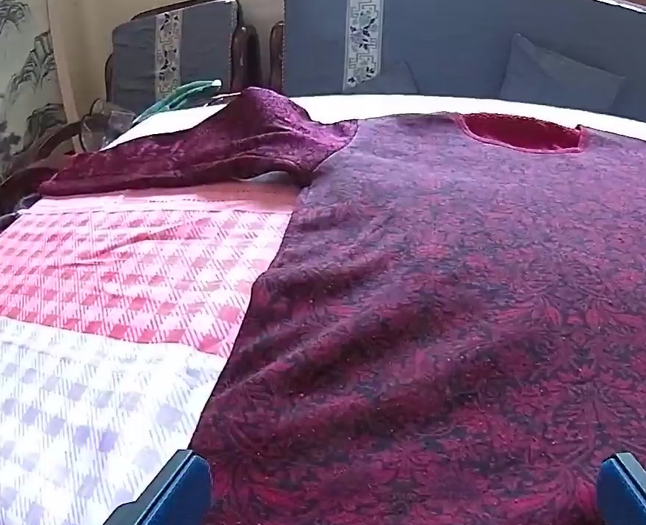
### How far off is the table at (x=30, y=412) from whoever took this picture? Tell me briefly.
0.225 meters or so.

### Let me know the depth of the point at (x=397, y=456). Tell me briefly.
Looks like 0.175 meters.

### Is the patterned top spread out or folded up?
Spread out

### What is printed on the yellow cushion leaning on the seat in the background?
The cushion leaning there is blue-grey rather than yellow, and it looks plain.

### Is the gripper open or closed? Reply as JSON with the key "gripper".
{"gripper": "open"}

